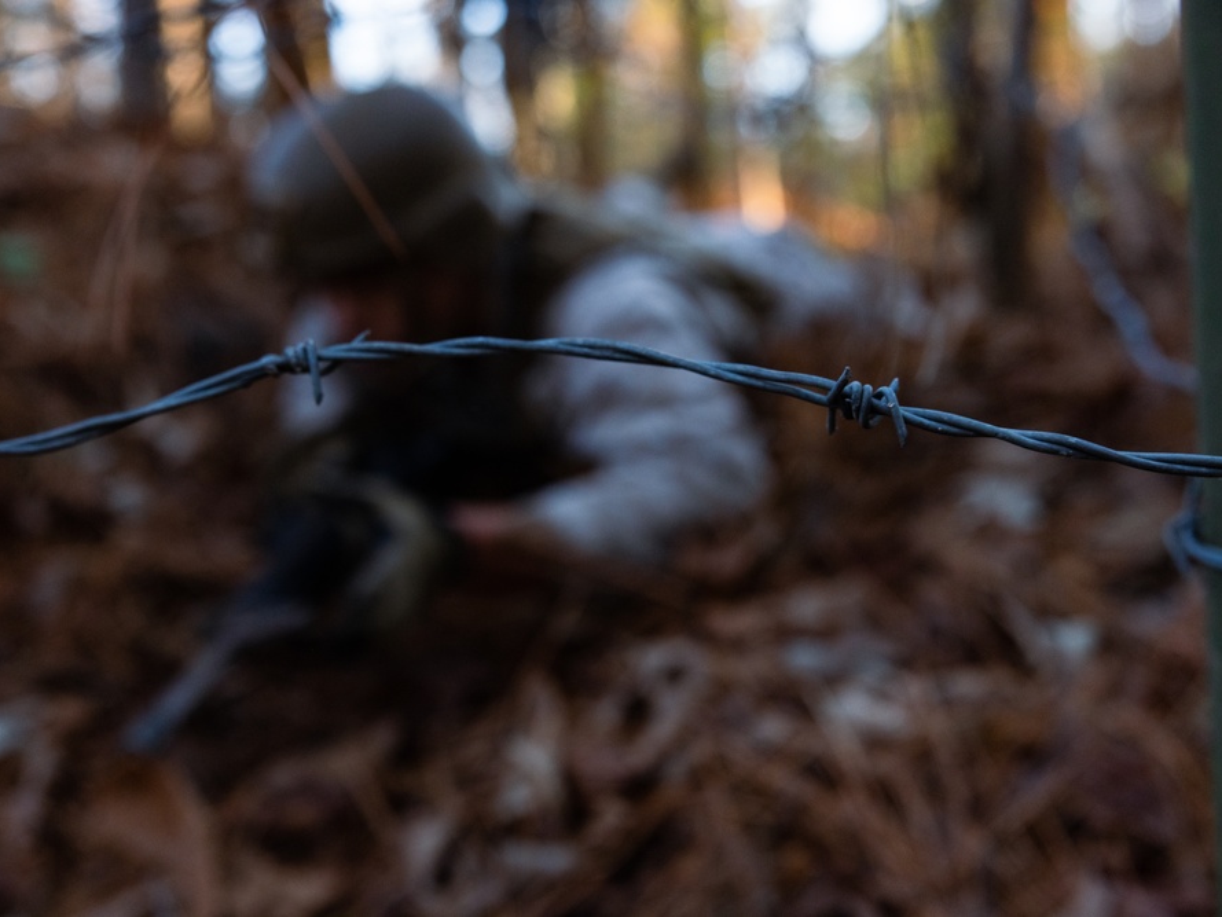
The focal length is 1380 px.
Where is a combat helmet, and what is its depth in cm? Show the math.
Location: (377, 186)
Edge pixels: (250, 180), (517, 191)
Span in the image = √((517 − 250)² + (191 − 180)²) = 267 px
True span ≈ 26.3 cm
Distance from the camera = focal length × true span ÷ span in the image = 1380 × 26.3 ÷ 267 = 135.9 cm
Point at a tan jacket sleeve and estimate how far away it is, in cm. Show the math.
Location: (643, 417)
Edge pixels: (627, 257), (657, 560)
Span in the image = √((657 − 627)² + (560 − 257)²) = 304 px
True span ≈ 30.2 cm
Distance from the camera = focal length × true span ÷ span in the image = 1380 × 30.2 ÷ 304 = 137.1 cm
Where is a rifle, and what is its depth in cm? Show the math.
Location: (305, 579)
Edge pixels: (121, 738), (424, 505)
Span in the image = √((424 − 121)² + (738 − 505)²) = 382 px
True span ≈ 35.5 cm
Distance from the camera = focal length × true span ÷ span in the image = 1380 × 35.5 ÷ 382 = 128.2 cm
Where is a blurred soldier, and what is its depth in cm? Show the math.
Location: (470, 421)
Edge pixels: (432, 96), (476, 558)
Span in the image = √((476 − 432)² + (558 − 96)²) = 464 px
True span ≈ 46.7 cm
Distance from the camera = focal length × true span ÷ span in the image = 1380 × 46.7 ÷ 464 = 138.9 cm
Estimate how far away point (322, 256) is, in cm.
135.7
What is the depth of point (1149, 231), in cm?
175.3
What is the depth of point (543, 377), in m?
1.502
